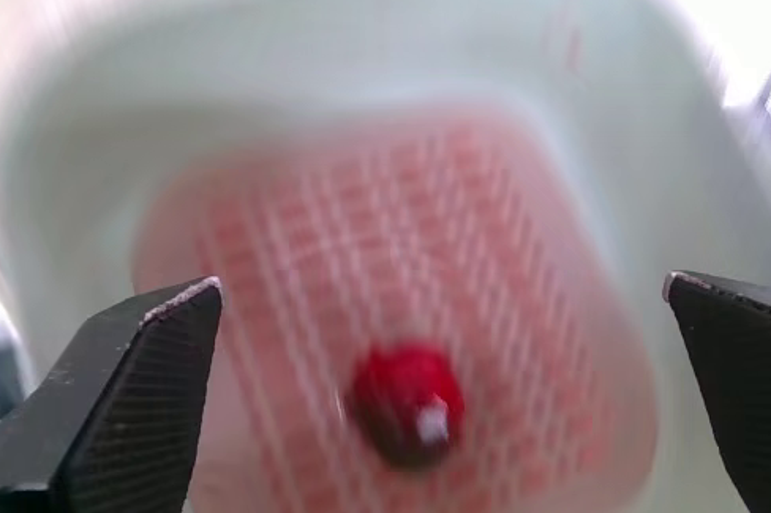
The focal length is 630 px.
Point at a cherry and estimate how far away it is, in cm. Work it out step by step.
Position in the image: (402, 398)
Edge pixels: (370, 350), (447, 450)
Span in pixels = sqrt((447 - 370)**2 + (450 - 350)**2) = 126 px
Physical span ~ 3.4 cm
Depth = focal length * physical span / span in pixels = 630 * 3.4 / 126 = 17.0 cm
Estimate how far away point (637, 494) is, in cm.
16.9
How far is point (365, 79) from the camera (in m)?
0.20
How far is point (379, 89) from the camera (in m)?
0.20
